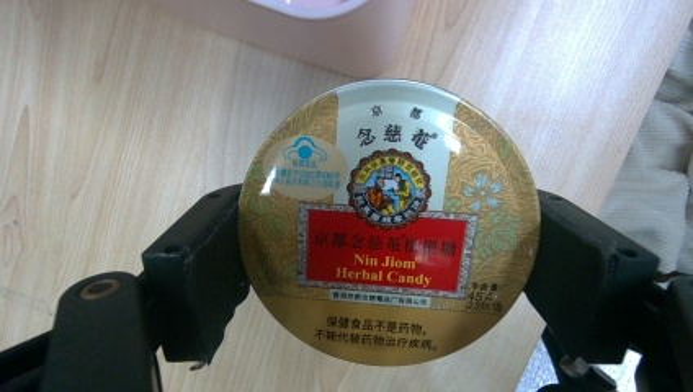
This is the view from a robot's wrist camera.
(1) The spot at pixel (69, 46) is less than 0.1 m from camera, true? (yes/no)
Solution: no
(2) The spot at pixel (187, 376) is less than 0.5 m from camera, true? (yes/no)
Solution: yes
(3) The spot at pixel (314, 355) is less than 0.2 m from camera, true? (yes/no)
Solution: no
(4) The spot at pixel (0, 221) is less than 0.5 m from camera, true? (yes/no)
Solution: yes
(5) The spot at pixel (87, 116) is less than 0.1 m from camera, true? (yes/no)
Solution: no
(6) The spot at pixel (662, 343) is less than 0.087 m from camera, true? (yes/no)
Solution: yes
